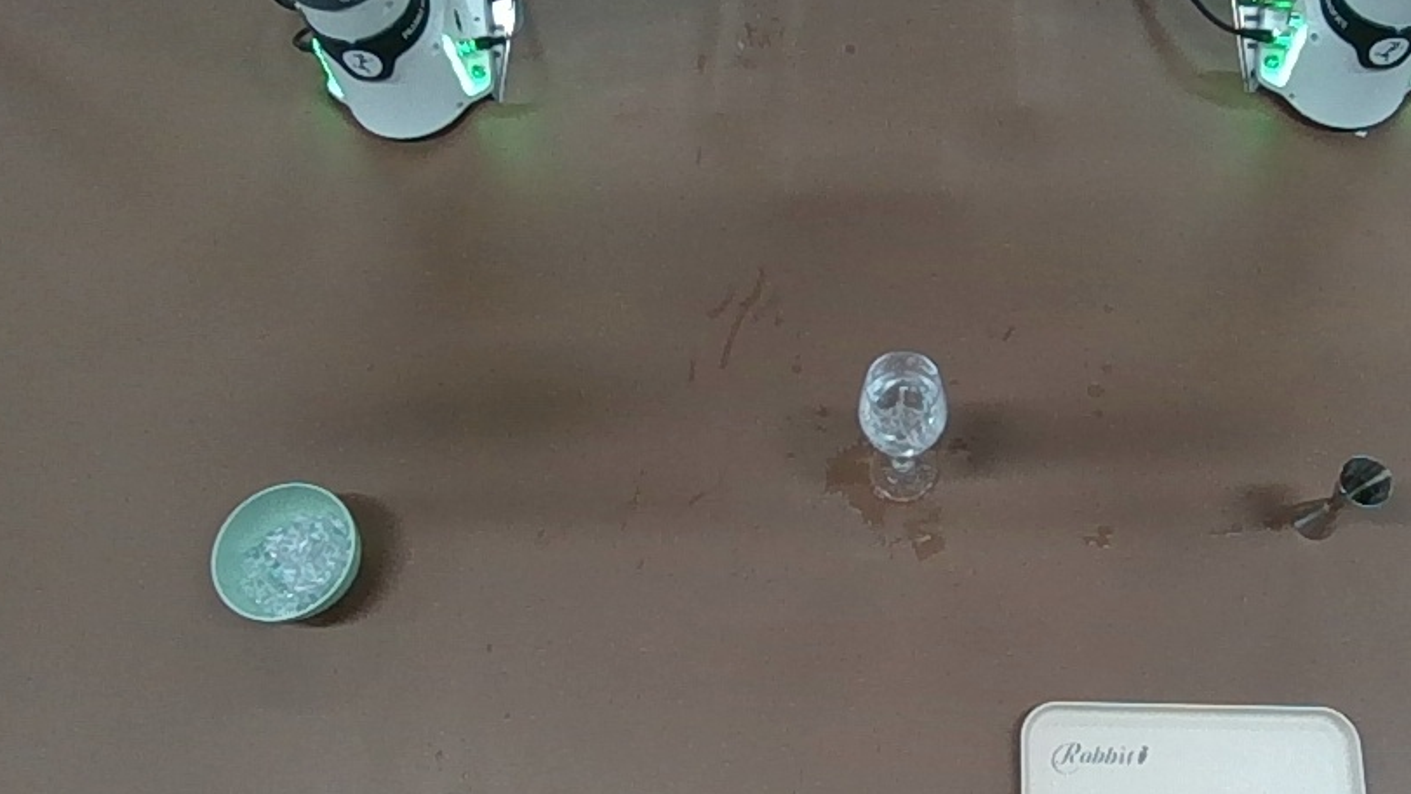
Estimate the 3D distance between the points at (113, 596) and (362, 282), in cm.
39.5
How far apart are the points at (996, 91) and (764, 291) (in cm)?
35.5
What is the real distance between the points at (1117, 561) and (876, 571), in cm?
23.3
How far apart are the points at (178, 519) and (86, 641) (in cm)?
13.8
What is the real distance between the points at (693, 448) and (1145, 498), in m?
0.454
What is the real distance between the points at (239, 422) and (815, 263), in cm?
61.8
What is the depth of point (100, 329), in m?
1.219
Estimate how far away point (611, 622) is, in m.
1.100
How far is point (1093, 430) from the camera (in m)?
1.154
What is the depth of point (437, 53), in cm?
123.2
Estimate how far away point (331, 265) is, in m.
1.242
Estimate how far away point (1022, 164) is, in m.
1.269
